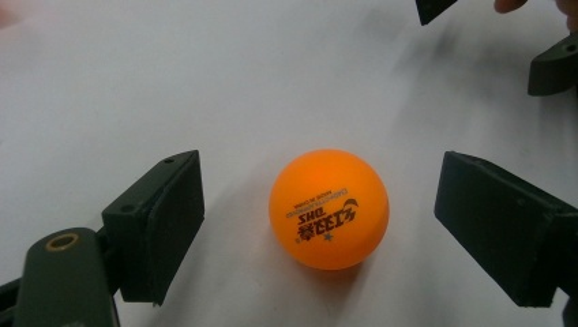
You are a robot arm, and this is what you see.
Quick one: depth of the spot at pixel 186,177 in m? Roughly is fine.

0.08 m.

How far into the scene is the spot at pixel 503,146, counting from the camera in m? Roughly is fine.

0.17 m.

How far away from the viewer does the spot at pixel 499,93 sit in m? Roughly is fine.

0.20 m.

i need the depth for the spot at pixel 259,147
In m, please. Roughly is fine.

0.14 m.

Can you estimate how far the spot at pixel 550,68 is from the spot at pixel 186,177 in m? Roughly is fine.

0.14 m.

